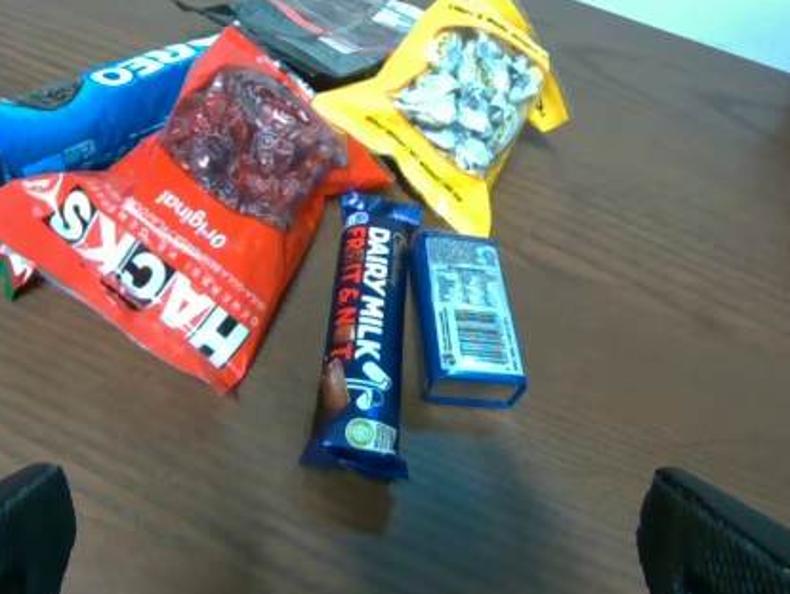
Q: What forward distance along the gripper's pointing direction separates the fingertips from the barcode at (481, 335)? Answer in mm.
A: 145
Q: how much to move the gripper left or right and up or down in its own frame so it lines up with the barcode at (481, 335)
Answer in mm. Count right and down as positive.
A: 53, 59
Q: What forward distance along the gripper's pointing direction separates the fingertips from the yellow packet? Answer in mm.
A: 244
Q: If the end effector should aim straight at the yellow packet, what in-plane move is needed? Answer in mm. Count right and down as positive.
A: 43, -10
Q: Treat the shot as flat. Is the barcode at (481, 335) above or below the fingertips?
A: above
